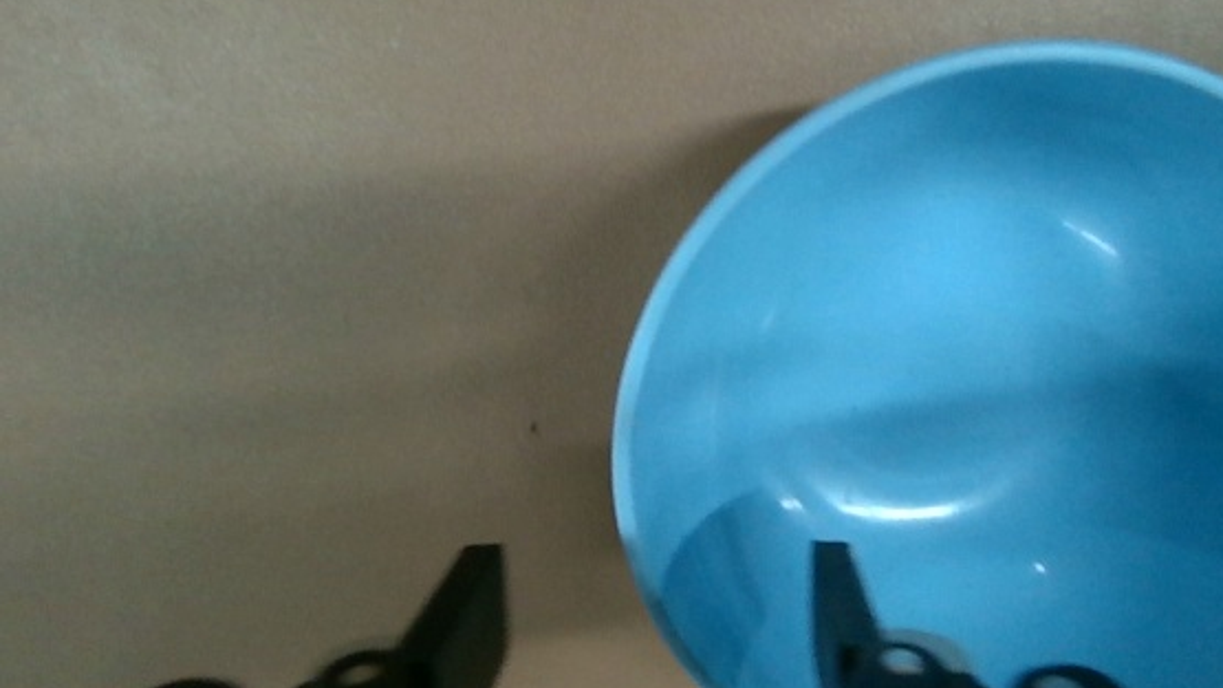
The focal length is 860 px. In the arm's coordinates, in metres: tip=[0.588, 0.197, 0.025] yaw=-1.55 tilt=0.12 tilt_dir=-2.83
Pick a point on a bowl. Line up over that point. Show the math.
Bowl: pixel (1034, 362)
Going straight down, the gripper lands at: (658, 584)
Offset right in the picture ≈ 0.081 m
Offset up in the picture ≈ 0.034 m
Picture right, in the arm's axes = (cos(yaw), sin(yaw)) = (cos(-1.55), sin(-1.55)) = (0.021, -1.000)
Picture up, in the arm's axes = (-sin(yaw), cos(yaw)) = (1.000, 0.021)
Move = offset right × picture right + offset up × picture up = 0.081 × (0.021, -1.000) + 0.034 × (1.000, 0.021) = (0.036, -0.080) m
Target = tip + move = (0.588, 0.197) + (0.036, -0.080) = (0.624, 0.117) m
Distance to move = √(0.036² + (-0.080)²) = 0.088 m
Lined up to begin with (within 0.02 m)? 0.088 ≥ 0.02, so no
